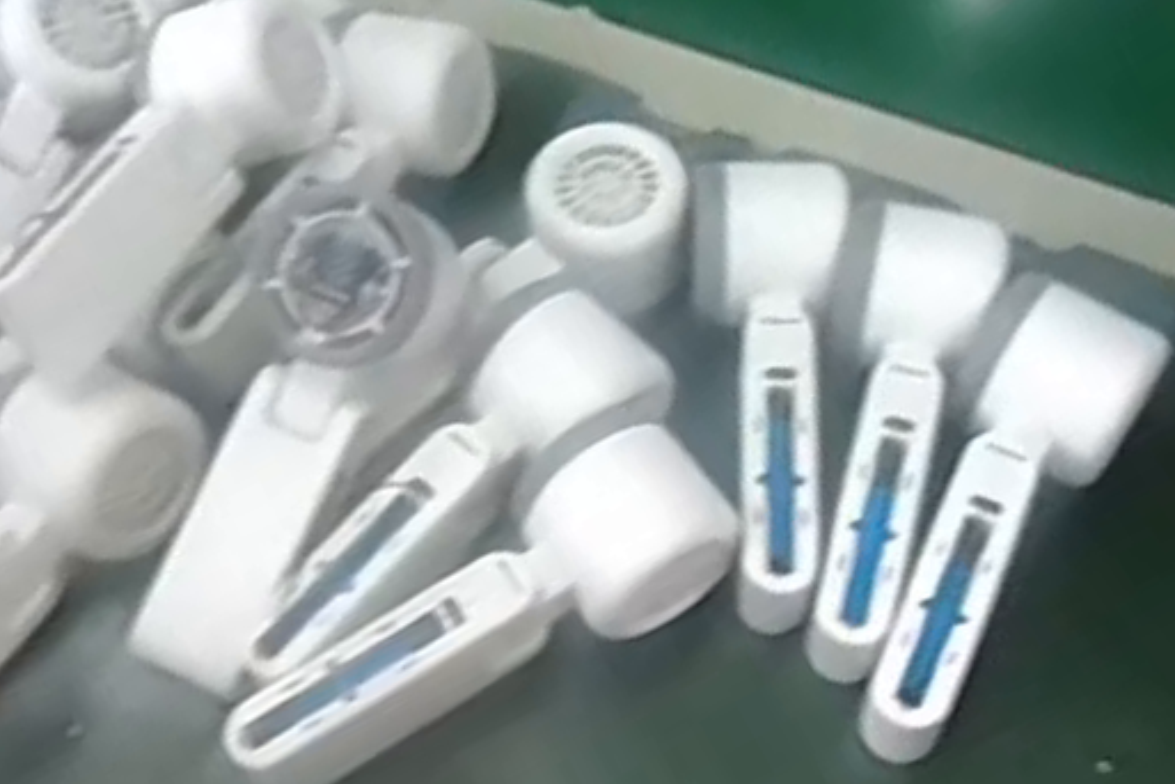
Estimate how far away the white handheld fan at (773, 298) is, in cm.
51.6
